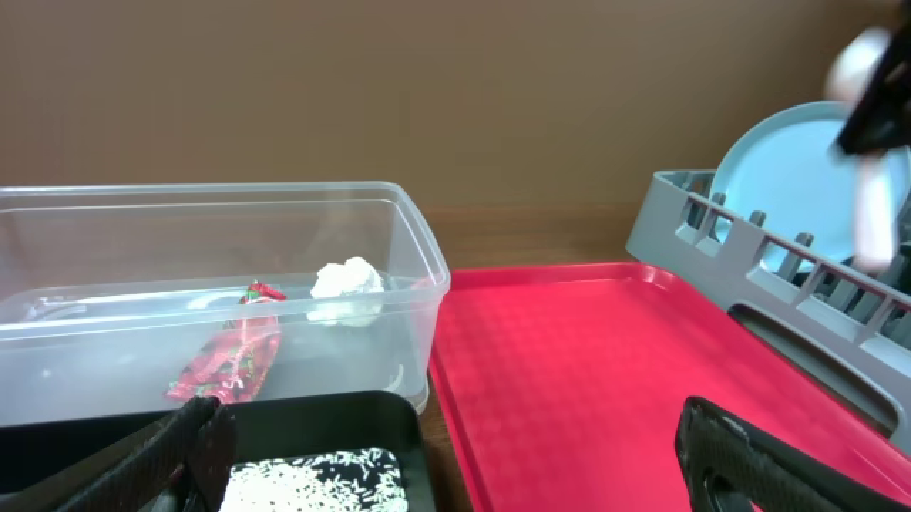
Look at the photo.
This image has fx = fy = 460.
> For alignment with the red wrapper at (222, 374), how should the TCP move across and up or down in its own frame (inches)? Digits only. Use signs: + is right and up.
-5.1, -3.9
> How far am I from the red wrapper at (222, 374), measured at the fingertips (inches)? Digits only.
8.1
